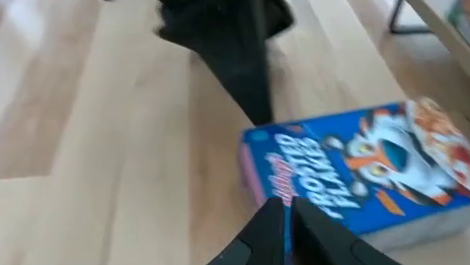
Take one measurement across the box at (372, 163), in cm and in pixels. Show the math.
True size ≈ 8.2 cm
Opposite edges: (363, 109), (388, 250)
Size in the image = sqrt((388 - 363)^2 + (250 - 109)^2) = 143 px
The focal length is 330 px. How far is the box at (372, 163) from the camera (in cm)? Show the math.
Depth = focal length * true size / size in the image = 330 * 8.2 / 143 = 18.9 cm
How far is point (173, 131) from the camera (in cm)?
23.3
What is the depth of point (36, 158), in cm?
21.2
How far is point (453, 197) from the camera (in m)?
0.161
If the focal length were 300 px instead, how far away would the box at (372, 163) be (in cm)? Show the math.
Depth = focal length * true size / size in the image = 300 * 8.2 / 143 = 17.2 cm
